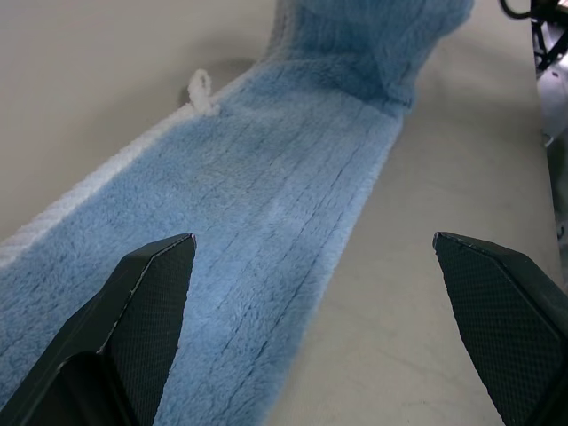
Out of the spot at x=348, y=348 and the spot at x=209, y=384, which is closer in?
The spot at x=209, y=384 is the nearer one.
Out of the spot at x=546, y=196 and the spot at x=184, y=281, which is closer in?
The spot at x=184, y=281 is the nearer one.
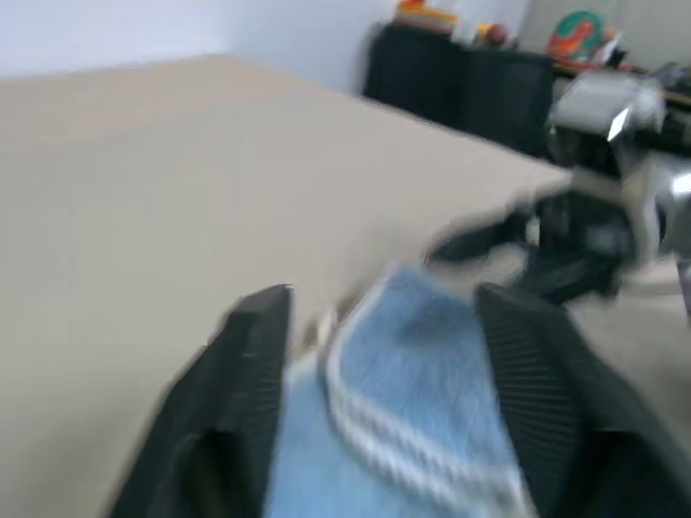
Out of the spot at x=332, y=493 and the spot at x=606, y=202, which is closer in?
The spot at x=332, y=493 is the nearer one.
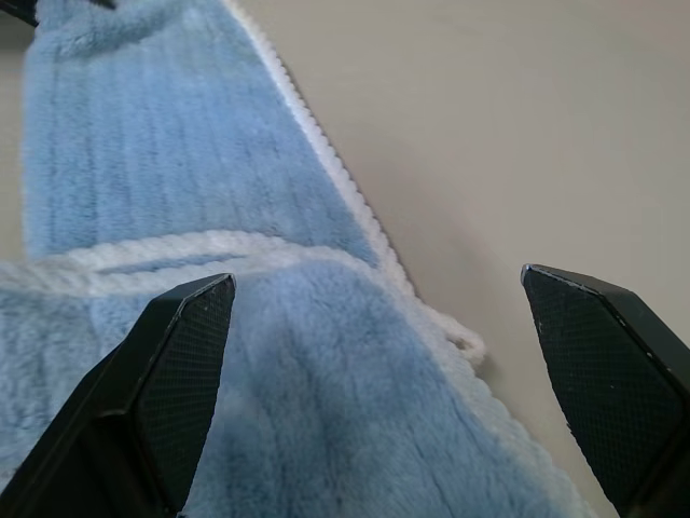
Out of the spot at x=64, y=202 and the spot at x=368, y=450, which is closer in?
The spot at x=368, y=450 is the nearer one.
